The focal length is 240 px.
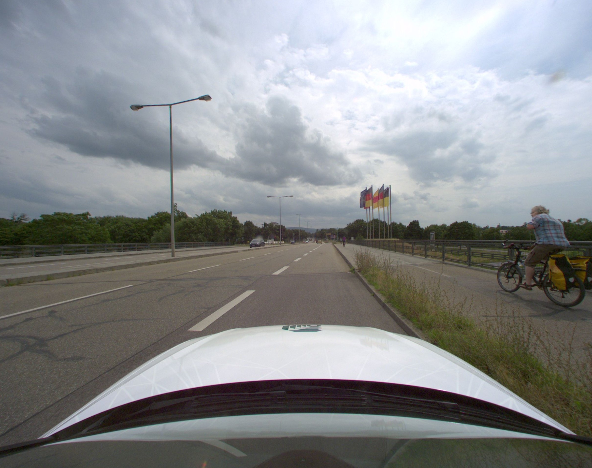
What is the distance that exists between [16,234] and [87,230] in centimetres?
2306

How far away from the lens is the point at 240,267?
12201 millimetres

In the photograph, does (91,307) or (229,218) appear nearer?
(91,307)

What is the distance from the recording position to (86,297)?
6.00m

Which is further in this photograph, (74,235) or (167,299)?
(74,235)

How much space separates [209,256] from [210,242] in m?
38.5

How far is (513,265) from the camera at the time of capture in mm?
5361

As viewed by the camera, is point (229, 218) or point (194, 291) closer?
point (194, 291)

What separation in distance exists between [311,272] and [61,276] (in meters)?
9.25

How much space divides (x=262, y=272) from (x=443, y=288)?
6.77 m

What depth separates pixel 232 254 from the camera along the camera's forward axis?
71.4 feet

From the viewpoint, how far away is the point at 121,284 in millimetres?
7670

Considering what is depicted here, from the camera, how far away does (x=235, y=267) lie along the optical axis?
1250 centimetres

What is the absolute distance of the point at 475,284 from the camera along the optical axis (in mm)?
6345

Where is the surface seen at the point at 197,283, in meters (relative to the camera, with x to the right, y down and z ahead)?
(-3.26, 1.62, 7.92)

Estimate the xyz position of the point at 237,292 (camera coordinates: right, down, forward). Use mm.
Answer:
(-1655, 1638, 6743)

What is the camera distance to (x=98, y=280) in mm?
8505

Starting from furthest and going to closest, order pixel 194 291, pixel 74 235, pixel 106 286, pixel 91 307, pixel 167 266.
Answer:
1. pixel 74 235
2. pixel 167 266
3. pixel 106 286
4. pixel 194 291
5. pixel 91 307

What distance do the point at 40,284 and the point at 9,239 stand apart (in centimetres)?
9741

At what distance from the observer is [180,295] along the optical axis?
6.29m

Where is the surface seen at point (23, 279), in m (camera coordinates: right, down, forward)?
(-8.53, 1.40, 7.53)

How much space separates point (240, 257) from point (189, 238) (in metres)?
43.6

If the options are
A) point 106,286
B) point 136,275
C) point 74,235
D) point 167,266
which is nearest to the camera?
point 106,286
